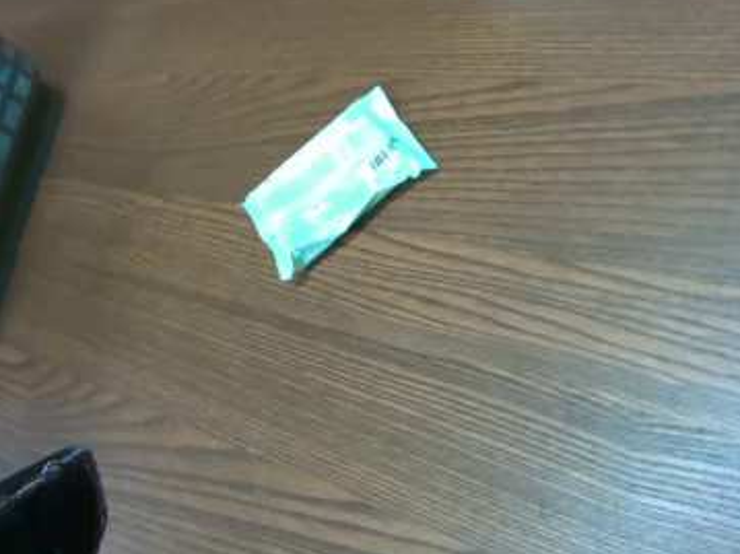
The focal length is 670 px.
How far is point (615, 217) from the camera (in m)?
0.381
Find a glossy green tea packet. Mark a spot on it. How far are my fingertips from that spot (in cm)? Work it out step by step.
Where the fingertips would meet: pixel (419, 484), depth ≈ 9.5 cm
Glossy green tea packet: pixel (365, 157), depth ≈ 45.7 cm
Forward = object depth - fingertip depth = 45.7 - 9.5 = 36.2 cm
Right of the fingertips ≈ -3.7 cm
Down from the fingertips ≈ -9.1 cm
Distance = √(forward² + right² + down²) = √(36.2² + (-3.7)² + (-9.1)²) = 37.5 cm
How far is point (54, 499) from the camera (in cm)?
8.3
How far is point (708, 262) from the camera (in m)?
0.348
